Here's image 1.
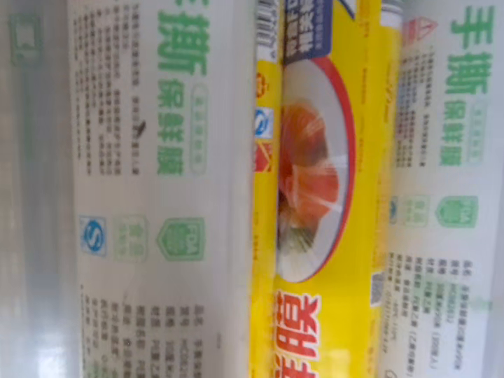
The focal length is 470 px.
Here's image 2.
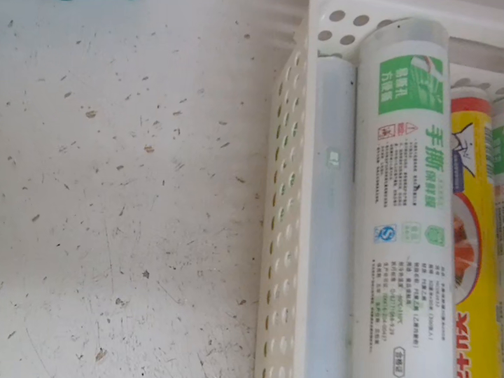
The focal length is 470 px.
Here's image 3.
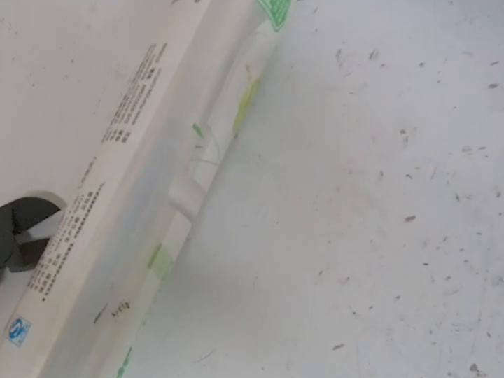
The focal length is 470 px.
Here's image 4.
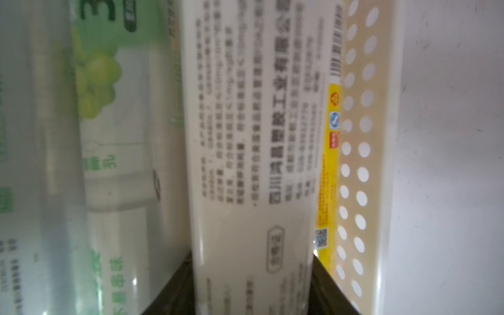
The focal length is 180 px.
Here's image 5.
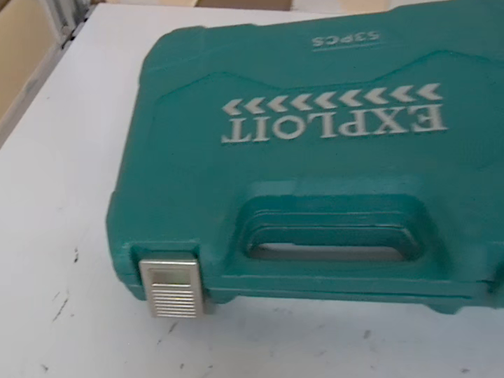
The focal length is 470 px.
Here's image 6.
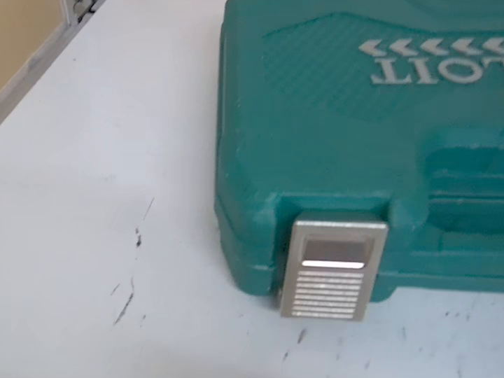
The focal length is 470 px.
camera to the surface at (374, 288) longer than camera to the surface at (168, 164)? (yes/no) No
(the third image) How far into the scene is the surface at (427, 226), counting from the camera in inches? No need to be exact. 10
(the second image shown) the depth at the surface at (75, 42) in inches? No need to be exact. 13
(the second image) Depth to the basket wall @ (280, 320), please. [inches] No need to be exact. 10
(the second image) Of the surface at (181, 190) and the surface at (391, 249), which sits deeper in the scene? surface at (181, 190)
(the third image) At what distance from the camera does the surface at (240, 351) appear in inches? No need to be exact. 8
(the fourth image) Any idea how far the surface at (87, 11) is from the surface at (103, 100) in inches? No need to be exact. 1
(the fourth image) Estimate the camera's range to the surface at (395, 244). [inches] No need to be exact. 8
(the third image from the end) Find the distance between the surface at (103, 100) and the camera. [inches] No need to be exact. 3
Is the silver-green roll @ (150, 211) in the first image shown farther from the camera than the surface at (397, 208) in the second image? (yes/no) No
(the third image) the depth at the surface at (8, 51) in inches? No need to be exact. 8
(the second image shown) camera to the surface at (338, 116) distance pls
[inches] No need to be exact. 12
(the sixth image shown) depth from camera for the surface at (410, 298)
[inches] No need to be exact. 9
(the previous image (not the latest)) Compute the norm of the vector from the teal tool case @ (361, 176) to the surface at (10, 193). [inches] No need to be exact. 10
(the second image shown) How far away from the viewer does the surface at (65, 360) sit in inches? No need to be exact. 10
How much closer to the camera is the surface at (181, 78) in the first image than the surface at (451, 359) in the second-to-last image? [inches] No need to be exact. 6
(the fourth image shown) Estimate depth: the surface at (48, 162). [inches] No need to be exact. 3
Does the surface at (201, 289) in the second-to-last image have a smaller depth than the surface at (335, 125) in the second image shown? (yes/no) Yes
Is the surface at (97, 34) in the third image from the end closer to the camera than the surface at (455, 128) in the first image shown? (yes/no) Yes
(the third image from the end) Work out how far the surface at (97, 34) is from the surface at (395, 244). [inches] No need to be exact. 12
